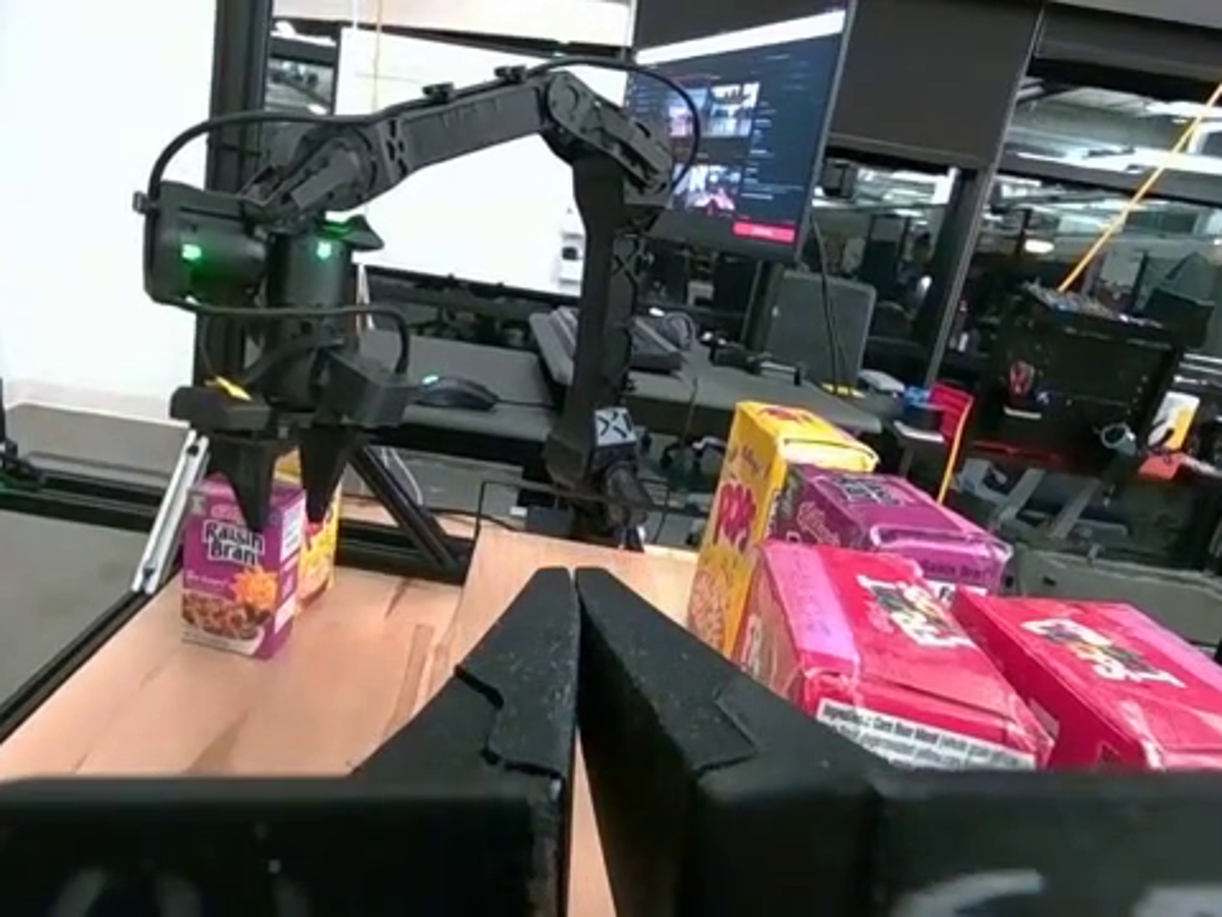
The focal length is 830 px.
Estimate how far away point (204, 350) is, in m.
0.728
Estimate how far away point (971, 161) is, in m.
3.440
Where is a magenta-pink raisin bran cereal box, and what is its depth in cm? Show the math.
Pixel: (240, 564)
Edges: (184, 560), (296, 573)
Apparent span = √((296 - 184)² + (573 - 560)²) = 113 px
Real span ≈ 8.0 cm
Distance = focal length · real span / apparent span = 830 · 8.0 / 113 = 58.8 cm
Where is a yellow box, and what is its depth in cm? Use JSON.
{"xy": [782, 436], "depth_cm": 34.0}
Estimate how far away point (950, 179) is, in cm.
348.9
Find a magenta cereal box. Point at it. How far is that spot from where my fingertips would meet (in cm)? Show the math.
Where the fingertips would meet: at (584, 600), depth ≈ 10.9 cm
Magenta cereal box: at (838, 508), depth ≈ 25.3 cm
Ahead = object depth - fingertip depth = 25.3 - 10.9 = 14.4 cm
Right of the fingertips ≈ 9.2 cm
Down from the fingertips ≈ -0.4 cm
Distance = √(ahead² + right² + down²) = √(14.4² + 9.2² + (-0.4)²) = 17.1 cm
